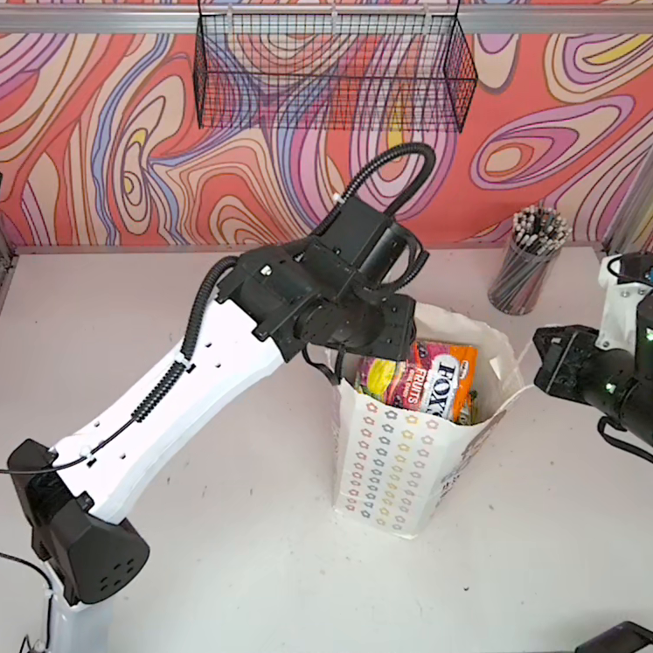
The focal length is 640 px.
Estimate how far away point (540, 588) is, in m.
0.85
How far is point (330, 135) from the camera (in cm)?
110.5
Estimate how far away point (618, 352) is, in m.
0.56
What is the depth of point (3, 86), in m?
1.01
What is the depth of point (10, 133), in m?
1.08
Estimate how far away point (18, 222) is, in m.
1.22
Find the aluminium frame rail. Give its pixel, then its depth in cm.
(209, 18), 90.2 cm
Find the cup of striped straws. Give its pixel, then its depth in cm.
(540, 232), 101.5 cm
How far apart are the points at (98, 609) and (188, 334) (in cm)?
27.5
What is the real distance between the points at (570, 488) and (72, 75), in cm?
98.5
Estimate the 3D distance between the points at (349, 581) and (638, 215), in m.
0.87
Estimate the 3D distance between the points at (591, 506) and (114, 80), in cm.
96.8
